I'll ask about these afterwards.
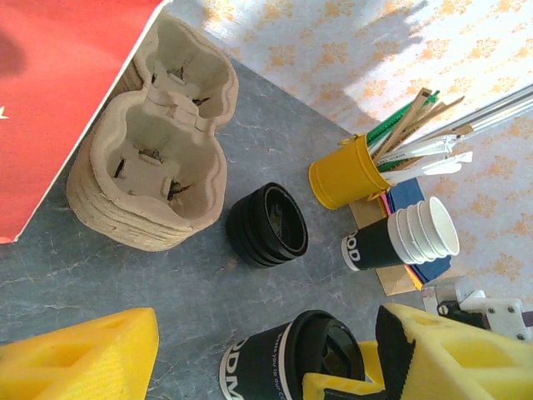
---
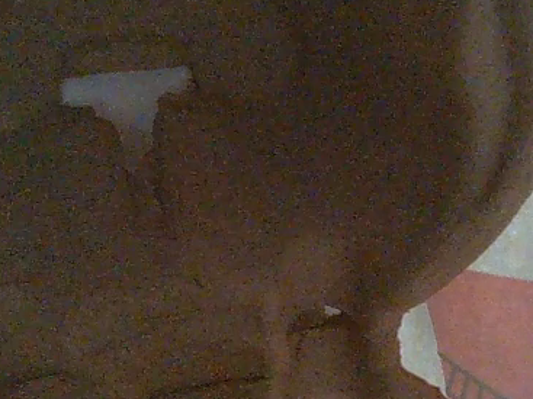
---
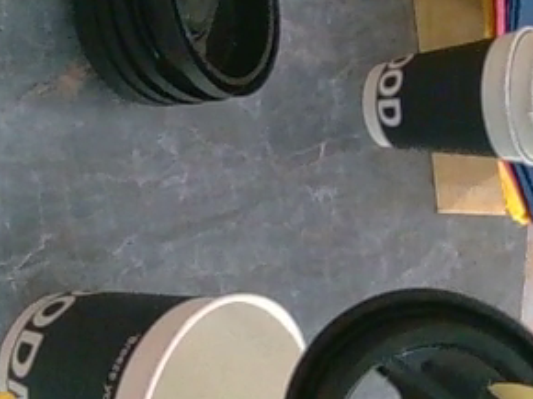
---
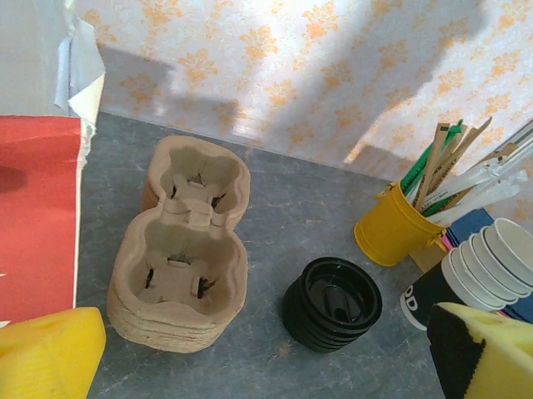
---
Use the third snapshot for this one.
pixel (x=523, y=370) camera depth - 21 cm.
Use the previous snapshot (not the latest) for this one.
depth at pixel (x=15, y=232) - 31 cm.
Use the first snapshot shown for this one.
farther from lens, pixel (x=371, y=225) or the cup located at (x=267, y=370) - Pixel (x=371, y=225).
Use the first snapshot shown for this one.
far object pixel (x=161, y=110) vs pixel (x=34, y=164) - Pixel (x=161, y=110).
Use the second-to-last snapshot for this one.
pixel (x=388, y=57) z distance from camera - 53 cm.
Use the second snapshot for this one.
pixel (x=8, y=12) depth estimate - 8 cm.
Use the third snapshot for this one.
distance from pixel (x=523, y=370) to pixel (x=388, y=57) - 36 cm.
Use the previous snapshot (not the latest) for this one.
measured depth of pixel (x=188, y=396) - 29 cm.
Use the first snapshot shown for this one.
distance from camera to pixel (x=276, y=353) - 26 cm.
